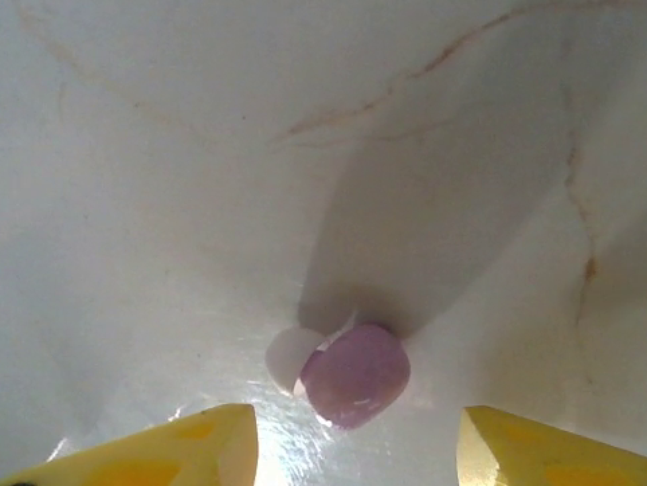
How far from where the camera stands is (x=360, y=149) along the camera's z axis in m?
0.069

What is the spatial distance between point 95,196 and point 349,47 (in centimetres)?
6.0

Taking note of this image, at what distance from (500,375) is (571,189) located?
39 mm

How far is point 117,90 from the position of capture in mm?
79

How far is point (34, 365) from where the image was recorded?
16.6 centimetres

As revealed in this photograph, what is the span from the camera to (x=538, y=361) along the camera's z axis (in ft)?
0.270

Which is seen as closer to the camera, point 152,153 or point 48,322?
point 152,153

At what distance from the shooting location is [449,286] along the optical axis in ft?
0.260

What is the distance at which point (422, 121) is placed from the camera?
6.3 centimetres

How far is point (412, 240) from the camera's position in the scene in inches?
2.99

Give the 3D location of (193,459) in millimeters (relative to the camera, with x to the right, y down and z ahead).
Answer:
(-17, 29, 71)

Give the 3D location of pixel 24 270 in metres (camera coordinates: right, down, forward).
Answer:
(-0.071, 0.007, 0.127)

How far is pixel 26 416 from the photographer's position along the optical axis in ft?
0.671

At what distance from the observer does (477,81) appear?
5.8cm

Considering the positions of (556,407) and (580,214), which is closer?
(580,214)

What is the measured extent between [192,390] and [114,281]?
0.123 ft

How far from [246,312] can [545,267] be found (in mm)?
57

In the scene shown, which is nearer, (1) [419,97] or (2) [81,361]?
(1) [419,97]

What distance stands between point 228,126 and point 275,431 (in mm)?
86

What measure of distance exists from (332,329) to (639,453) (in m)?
0.057

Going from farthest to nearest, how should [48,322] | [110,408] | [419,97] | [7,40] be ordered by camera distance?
1. [110,408]
2. [48,322]
3. [7,40]
4. [419,97]

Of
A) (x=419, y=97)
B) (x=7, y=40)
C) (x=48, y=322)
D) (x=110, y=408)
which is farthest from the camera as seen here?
(x=110, y=408)

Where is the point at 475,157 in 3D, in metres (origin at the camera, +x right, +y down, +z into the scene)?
(0.019, -0.010, 0.064)
